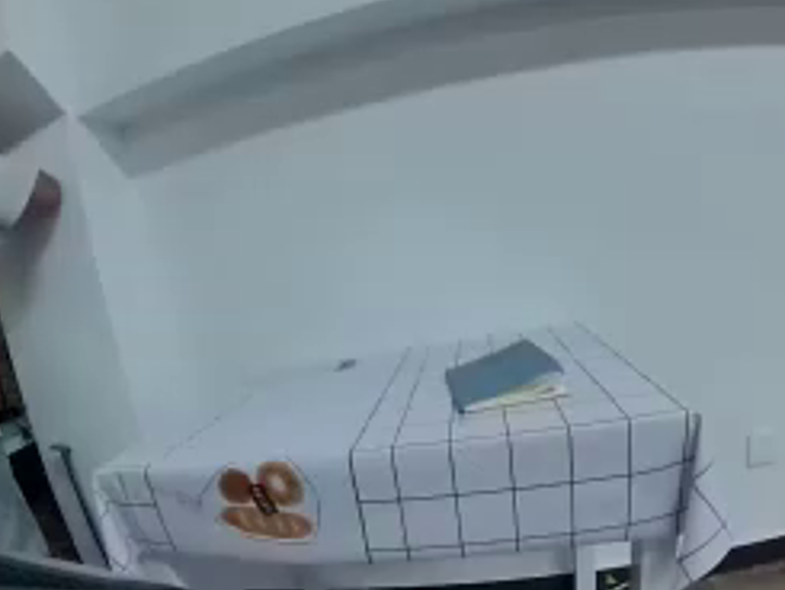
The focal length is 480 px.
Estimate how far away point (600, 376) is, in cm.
63.3
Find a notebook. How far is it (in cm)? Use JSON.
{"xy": [517, 373], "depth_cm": 64.5}
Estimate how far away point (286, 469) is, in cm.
57.8
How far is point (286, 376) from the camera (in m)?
1.079
